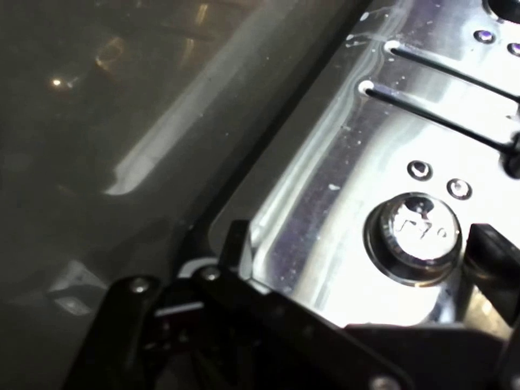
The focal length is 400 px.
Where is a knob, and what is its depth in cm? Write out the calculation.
Position in the image: (411, 229)
Opposite edges: (395, 197), (434, 282)
Size in the image = √((434 − 395)² + (282 − 197)²) = 94 px
True size ≈ 3.9 cm
Distance from the camera = focal length × true size ÷ size in the image = 400 × 3.9 ÷ 94 = 16.6 cm
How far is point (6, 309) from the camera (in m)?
0.13
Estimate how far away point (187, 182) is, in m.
0.19
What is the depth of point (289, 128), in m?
0.21
